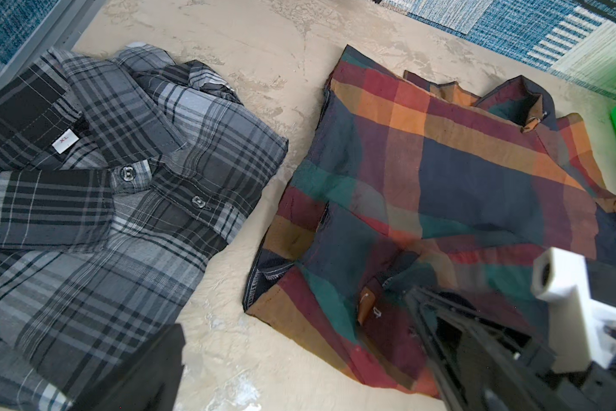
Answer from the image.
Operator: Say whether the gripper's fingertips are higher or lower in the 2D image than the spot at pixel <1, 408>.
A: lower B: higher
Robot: B: higher
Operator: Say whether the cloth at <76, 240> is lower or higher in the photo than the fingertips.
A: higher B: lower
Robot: A: higher
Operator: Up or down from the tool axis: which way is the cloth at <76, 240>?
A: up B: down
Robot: B: down
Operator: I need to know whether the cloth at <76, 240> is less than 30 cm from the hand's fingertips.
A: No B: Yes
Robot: B: Yes
